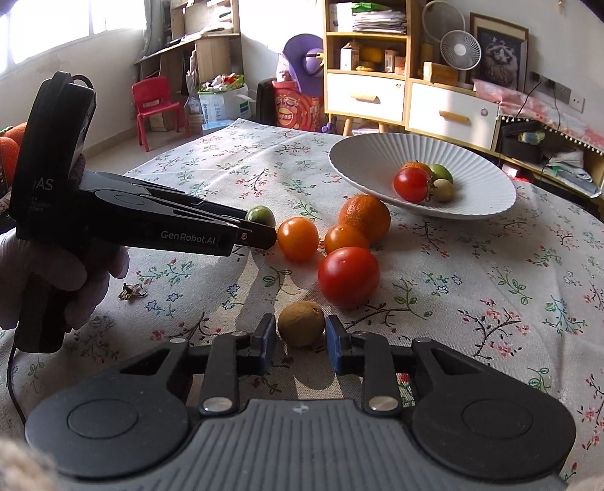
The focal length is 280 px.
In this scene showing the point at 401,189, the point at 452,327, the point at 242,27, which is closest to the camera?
the point at 452,327

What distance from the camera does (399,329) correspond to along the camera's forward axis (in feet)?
0.516

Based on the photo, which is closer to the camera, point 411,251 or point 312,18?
point 411,251

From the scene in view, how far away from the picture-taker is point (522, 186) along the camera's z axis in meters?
0.305

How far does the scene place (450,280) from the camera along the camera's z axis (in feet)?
0.609

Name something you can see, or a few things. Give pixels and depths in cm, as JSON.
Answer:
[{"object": "brown fruit", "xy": [301, 323], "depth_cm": 14.0}]

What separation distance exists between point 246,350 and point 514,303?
0.189 meters

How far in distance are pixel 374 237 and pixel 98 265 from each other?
193mm

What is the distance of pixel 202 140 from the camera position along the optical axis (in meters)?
0.481

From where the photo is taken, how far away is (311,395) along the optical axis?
0.132 m

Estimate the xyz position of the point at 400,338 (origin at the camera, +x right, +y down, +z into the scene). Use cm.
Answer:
(5.9, 4.8, 15.1)

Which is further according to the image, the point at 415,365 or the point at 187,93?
the point at 187,93

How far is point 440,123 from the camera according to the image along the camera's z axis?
36.03 inches

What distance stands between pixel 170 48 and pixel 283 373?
211.5cm

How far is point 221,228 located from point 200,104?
1774mm

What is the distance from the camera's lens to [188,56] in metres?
1.367

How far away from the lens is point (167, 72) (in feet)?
5.324

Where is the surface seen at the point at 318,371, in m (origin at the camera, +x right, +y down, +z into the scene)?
(0.010, 0.062, 0.143)
